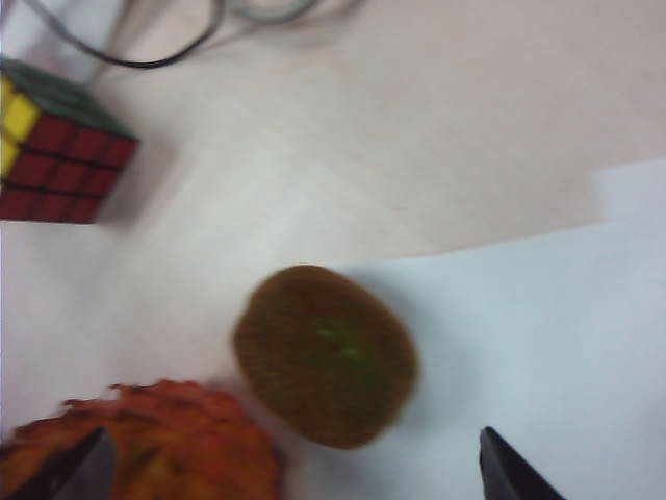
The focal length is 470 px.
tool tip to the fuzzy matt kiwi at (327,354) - 7 cm
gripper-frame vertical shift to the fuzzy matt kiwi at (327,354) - 3 cm down
